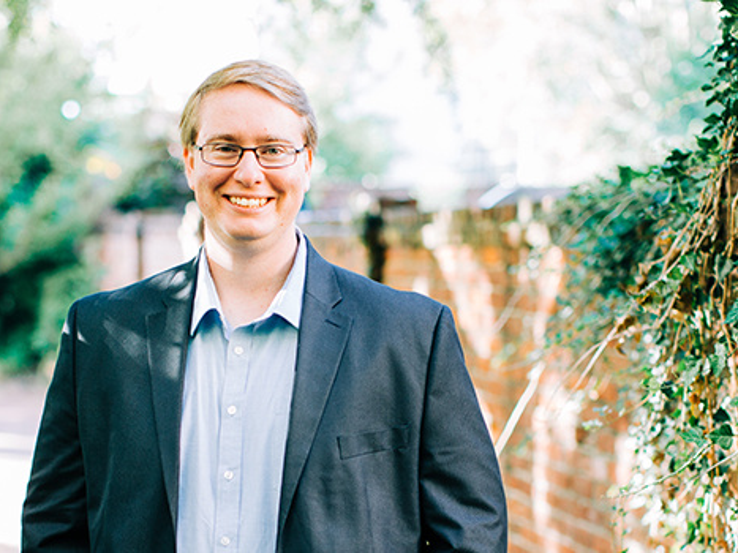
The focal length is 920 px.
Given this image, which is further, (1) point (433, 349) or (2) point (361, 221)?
(2) point (361, 221)

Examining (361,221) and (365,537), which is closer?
(365,537)

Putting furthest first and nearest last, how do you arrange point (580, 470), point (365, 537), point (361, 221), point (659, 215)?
point (361, 221) > point (580, 470) > point (659, 215) > point (365, 537)

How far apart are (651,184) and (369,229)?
2834 mm

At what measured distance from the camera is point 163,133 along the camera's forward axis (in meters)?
13.8

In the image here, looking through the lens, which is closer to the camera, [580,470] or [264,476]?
[264,476]

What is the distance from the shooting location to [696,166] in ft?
7.90

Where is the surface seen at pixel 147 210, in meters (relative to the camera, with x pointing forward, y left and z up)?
(13.63, 3.31, 0.98)

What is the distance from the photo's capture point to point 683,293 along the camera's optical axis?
2.18m

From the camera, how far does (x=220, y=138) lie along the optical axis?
1.88m

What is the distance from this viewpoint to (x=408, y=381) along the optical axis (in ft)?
6.19

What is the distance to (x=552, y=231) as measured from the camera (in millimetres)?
3477

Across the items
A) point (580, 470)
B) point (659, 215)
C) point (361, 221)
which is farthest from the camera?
point (361, 221)

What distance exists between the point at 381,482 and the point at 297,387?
0.26 meters

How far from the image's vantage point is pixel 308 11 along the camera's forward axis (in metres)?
5.36

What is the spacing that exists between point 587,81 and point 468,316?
14.9 meters

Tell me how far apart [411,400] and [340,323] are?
0.72ft

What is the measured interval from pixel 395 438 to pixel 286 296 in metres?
0.38

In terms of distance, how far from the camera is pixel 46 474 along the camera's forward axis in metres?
1.93

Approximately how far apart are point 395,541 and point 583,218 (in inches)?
62.7

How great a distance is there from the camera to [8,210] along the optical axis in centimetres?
1259

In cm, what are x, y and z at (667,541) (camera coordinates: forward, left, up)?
(264, -84, -75)

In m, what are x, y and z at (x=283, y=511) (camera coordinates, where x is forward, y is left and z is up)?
(1.77, 0.16, -0.45)
